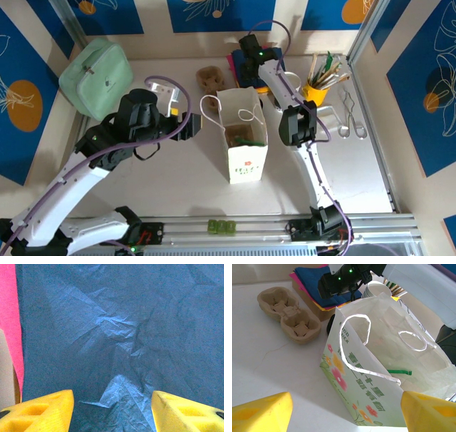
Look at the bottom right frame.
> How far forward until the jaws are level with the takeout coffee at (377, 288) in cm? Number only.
42.5
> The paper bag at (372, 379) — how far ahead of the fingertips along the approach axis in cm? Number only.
10.2
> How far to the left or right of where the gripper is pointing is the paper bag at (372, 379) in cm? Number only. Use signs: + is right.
4.1
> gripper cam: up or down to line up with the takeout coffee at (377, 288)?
up
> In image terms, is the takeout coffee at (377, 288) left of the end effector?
nope
